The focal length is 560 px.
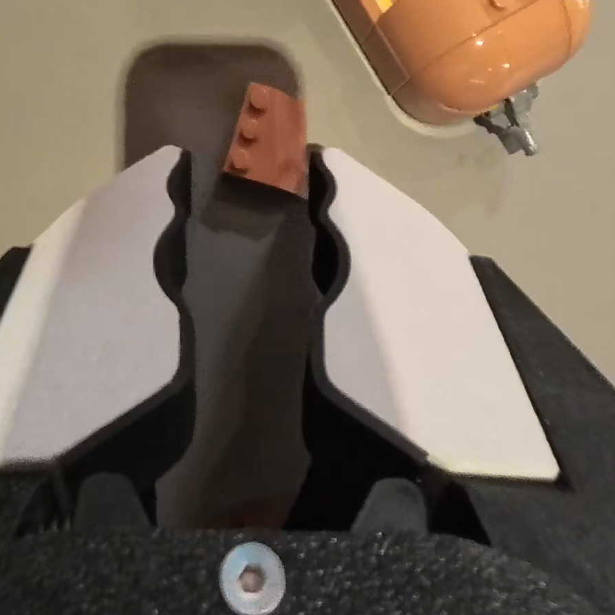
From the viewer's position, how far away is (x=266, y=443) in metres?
0.157

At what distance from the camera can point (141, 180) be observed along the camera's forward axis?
106 mm

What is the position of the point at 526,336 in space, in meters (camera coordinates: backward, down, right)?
(-0.087, 0.002, 0.031)

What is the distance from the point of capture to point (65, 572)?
0.054m

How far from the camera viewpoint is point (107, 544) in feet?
0.185

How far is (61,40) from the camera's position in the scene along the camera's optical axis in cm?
13.3

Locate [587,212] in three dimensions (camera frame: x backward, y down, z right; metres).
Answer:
(-0.159, -0.029, 0.076)

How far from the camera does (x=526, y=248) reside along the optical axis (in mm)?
159

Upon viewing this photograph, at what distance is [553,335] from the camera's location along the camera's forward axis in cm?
8.7

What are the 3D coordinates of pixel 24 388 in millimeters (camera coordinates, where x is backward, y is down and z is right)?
(-71, 9, -36)

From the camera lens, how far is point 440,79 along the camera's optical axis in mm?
123

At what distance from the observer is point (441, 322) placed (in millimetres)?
87
